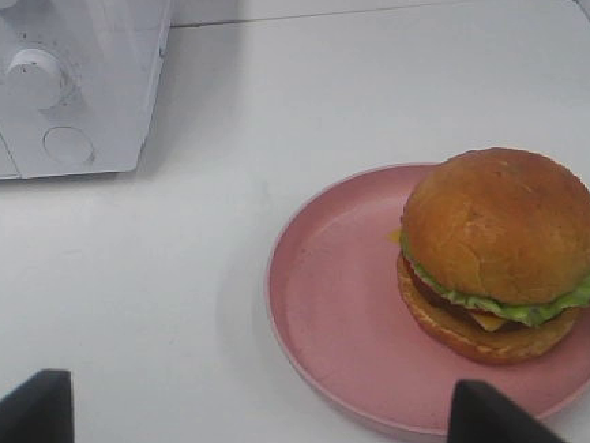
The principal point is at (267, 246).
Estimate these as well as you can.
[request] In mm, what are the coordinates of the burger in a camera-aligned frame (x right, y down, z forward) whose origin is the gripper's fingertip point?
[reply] (119, -25, 222)
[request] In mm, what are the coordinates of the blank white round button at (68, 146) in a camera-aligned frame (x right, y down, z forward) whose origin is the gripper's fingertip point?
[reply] (-150, -105, 395)
